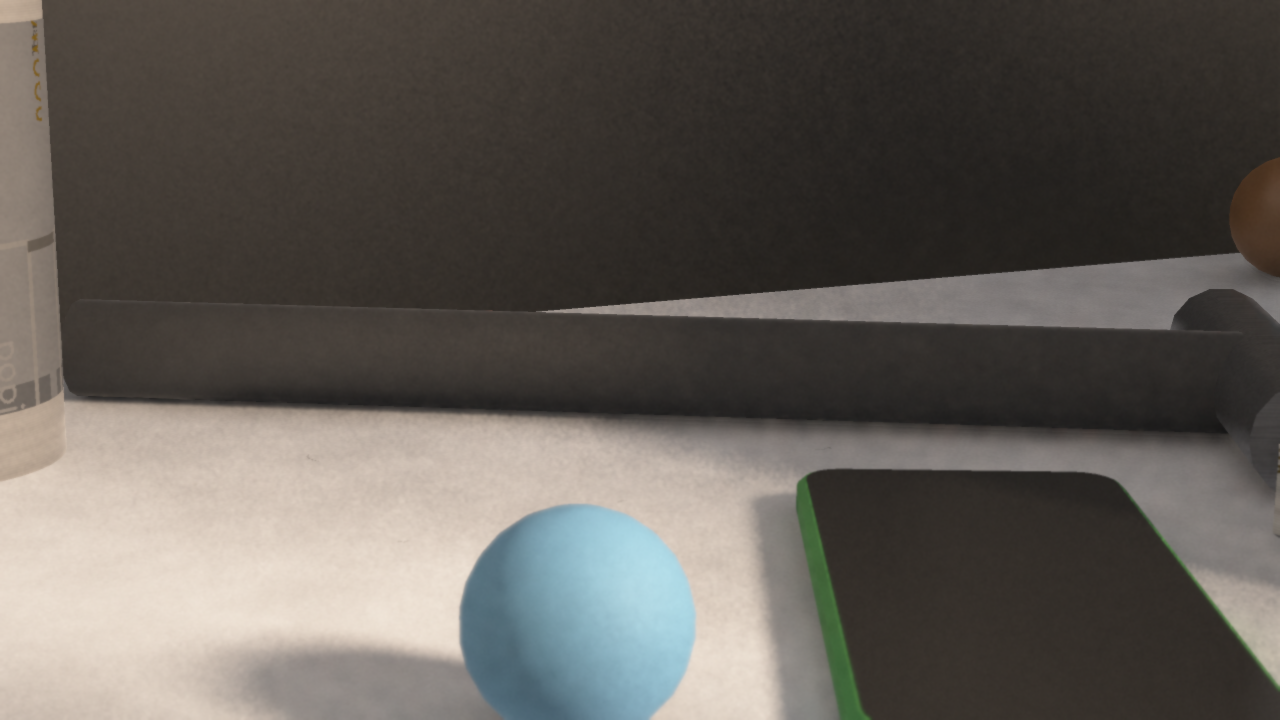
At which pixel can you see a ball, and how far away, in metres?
(577, 618), 0.291 metres

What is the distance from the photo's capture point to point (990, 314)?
2.095 ft

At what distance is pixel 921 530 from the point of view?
0.390 meters

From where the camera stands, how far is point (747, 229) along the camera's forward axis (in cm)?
77.8

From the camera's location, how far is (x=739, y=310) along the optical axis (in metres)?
0.641

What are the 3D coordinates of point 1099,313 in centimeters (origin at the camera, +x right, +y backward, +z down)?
(14.7, -64.2, -1.5)

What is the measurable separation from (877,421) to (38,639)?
22.4 cm

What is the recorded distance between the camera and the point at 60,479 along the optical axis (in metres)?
0.448

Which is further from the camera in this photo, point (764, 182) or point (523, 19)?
point (764, 182)

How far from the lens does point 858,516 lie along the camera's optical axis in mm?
398

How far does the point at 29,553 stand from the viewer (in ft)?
1.303

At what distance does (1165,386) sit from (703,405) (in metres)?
0.111

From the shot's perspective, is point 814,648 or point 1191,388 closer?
point 814,648

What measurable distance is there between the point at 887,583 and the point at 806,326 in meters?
0.145

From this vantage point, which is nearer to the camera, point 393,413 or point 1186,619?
point 1186,619

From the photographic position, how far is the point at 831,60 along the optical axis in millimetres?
779

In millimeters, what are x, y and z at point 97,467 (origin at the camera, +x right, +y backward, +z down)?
(-124, -458, 24)

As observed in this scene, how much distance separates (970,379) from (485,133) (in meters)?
0.287
